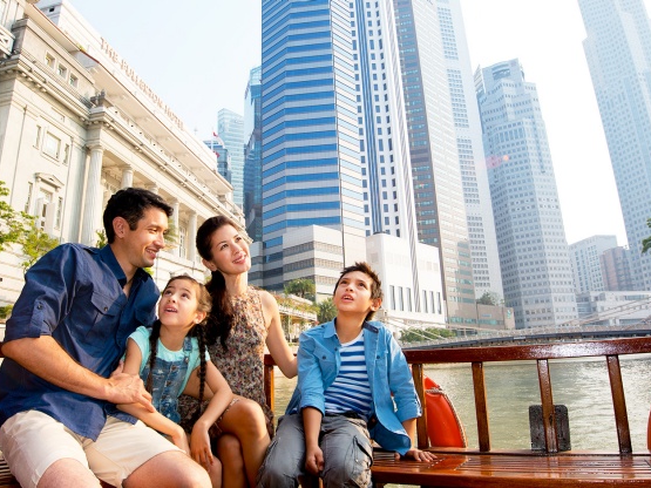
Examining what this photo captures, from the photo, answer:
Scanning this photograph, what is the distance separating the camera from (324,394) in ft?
7.96

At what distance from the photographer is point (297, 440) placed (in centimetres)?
210

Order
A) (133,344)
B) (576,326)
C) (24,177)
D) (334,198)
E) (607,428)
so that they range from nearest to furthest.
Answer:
(133,344), (607,428), (24,177), (576,326), (334,198)

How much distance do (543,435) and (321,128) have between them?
6981cm

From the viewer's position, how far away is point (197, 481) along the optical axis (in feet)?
5.34

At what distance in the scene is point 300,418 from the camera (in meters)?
2.29

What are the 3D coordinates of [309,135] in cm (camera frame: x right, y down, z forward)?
(-245, -1679, 6947)

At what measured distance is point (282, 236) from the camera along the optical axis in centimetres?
6585

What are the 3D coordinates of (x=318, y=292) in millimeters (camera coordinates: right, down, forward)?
(-845, 6332, 58406)

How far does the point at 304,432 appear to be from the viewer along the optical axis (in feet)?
7.17

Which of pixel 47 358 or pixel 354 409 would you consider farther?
pixel 354 409

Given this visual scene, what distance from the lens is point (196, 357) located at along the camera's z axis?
224cm

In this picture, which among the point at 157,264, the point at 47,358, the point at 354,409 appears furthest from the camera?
the point at 157,264

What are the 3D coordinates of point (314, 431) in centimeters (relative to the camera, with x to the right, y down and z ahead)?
(-5, 89, 214)

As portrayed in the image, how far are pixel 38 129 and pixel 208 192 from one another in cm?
1463

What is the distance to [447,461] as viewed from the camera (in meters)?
2.21

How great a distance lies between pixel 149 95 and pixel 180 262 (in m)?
16.5

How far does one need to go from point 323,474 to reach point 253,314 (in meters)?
0.99

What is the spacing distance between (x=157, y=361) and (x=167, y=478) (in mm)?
576

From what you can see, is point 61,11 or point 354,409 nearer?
point 354,409

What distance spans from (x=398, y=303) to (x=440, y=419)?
68617 mm

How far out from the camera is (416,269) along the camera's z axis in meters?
78.4
